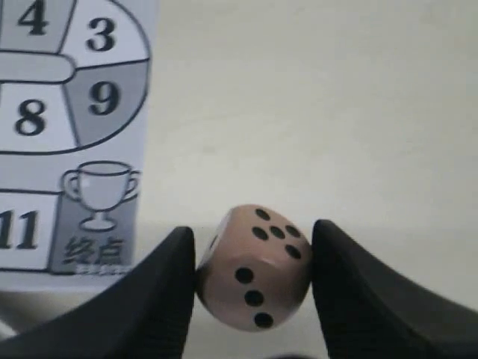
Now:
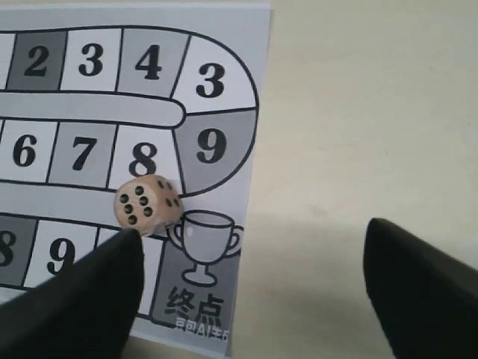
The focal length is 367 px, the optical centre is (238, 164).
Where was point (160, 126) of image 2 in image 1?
[48, 82]
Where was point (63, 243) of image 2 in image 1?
out of view
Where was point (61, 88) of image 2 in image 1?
out of view
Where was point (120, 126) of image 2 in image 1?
[4, 84]
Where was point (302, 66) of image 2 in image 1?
[188, 23]
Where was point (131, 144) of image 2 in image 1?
[16, 102]
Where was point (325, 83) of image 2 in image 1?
[209, 39]
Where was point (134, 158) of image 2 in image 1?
[20, 117]
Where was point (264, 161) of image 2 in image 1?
[157, 111]
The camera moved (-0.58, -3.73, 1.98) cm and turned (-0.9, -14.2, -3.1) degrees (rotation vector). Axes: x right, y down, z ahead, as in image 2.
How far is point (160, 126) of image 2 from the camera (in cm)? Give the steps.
In image 1: (48, 82)
Lens distortion: small
Corrected for the turn = (48, 82) rotated by (0.9, 14.2, 3.1) degrees = (156, 76)
Parallax in y = 76 - 126 = -50 px
Pixels from centre = 76 - 164 = -88 px
Depth = (focal length * move down - pixels from centre * move ahead) / parallax = (367 * (-3.73) - (-88) * 1.98) / (-50) = (-1368.91 - (-174.24)) / (-50) = -1194.67 / (-50) = 23.9 cm
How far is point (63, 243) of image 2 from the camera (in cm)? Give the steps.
In image 1: out of view, so can't triangulate
Estimated depth ≈ 24.3 cm
